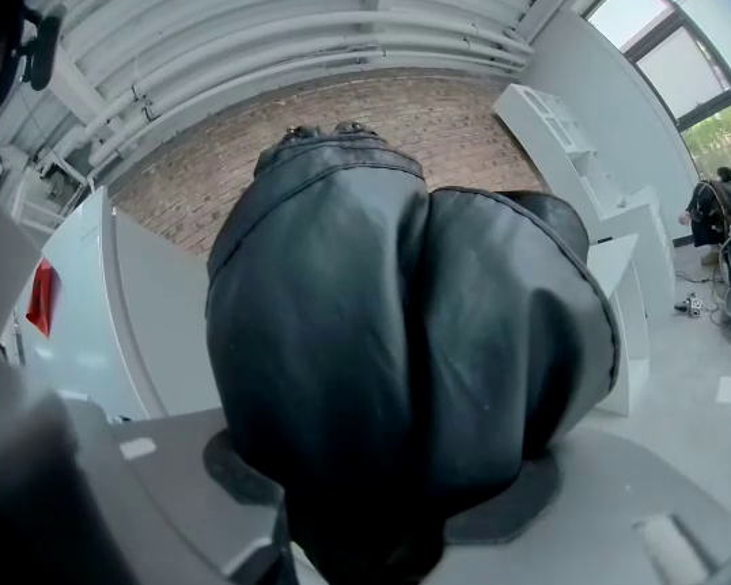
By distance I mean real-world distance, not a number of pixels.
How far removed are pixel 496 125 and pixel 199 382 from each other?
2202mm

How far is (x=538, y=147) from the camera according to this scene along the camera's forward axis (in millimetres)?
970

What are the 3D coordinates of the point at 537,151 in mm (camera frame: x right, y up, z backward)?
(1207, 1023, -996)

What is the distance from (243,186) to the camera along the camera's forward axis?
2.877 ft

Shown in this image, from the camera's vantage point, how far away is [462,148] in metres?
1.06

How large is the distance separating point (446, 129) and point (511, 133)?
68.2cm

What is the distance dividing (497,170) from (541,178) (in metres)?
0.50

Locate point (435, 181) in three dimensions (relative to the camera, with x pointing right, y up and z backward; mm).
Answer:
(378, 617, -1007)

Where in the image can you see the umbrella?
(408, 348)

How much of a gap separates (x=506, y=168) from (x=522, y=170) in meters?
0.19

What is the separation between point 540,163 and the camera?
102.9 centimetres

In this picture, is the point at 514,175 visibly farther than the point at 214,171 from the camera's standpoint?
Yes

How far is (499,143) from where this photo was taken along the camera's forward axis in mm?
1120

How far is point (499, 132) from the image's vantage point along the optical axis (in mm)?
1138

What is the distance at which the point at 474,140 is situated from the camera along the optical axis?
108.8cm

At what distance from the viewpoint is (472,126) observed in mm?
1103
